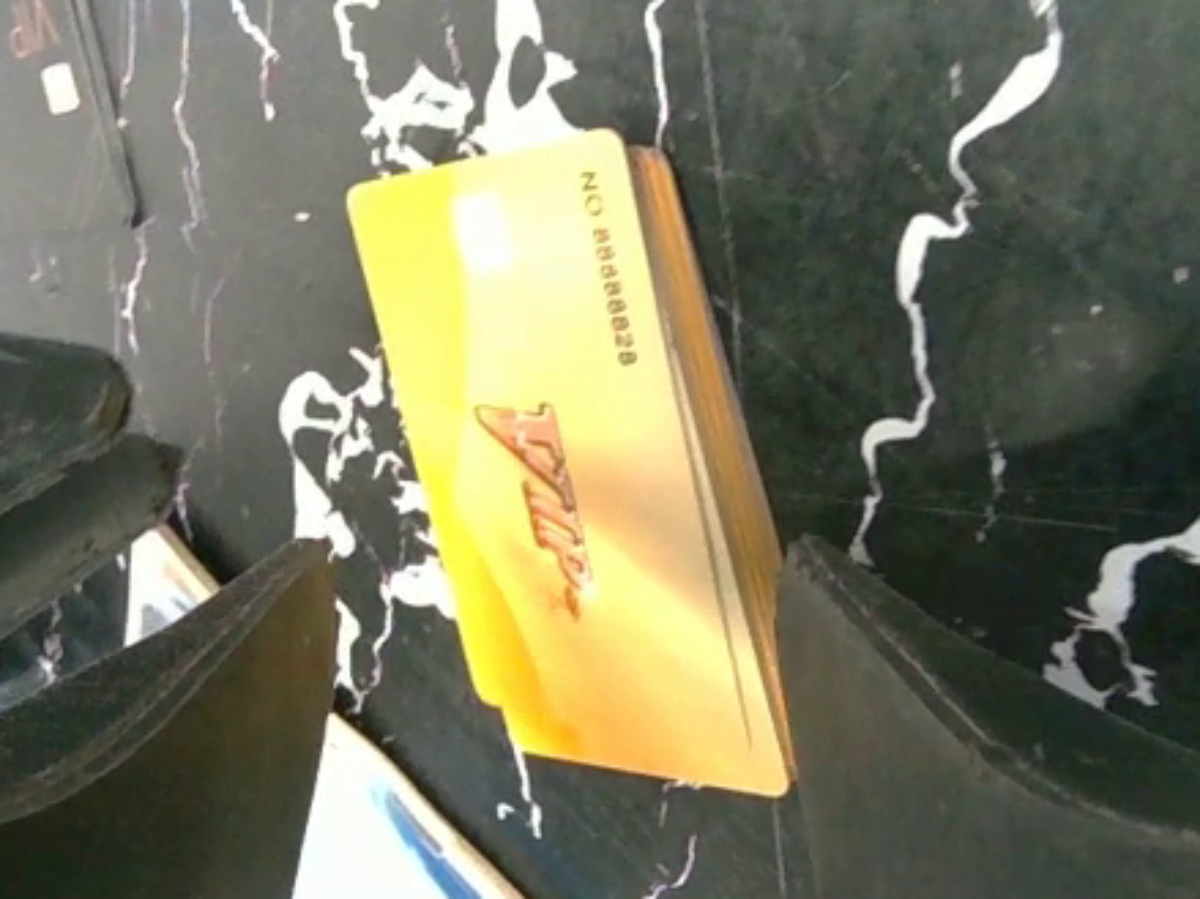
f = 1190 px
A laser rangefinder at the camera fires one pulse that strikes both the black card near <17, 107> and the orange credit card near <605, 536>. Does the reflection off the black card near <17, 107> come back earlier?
no
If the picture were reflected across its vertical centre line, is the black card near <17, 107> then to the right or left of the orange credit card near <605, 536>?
right
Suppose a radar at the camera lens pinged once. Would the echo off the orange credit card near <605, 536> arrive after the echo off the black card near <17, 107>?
no
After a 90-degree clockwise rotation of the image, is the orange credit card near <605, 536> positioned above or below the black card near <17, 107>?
below
